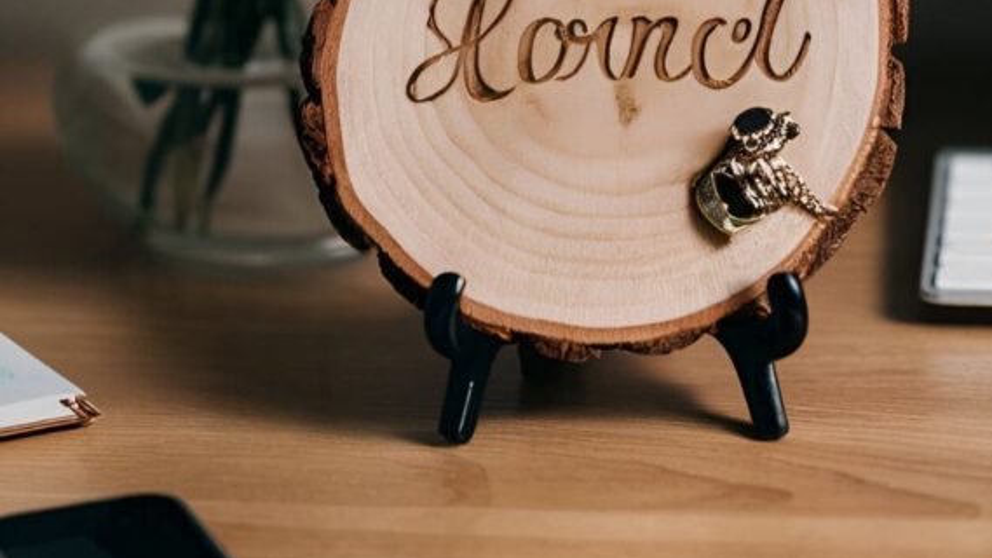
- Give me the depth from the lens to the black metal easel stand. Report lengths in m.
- About 0.929 m
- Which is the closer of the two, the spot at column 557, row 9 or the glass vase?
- The spot at column 557, row 9
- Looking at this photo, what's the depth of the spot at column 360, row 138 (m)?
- About 0.930 m
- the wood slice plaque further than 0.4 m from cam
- Yep
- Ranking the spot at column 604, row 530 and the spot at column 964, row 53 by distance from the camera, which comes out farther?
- The spot at column 964, row 53
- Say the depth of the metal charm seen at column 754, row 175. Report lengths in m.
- About 0.922 m
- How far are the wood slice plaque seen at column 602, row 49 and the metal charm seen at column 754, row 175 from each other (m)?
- About 0.059 m
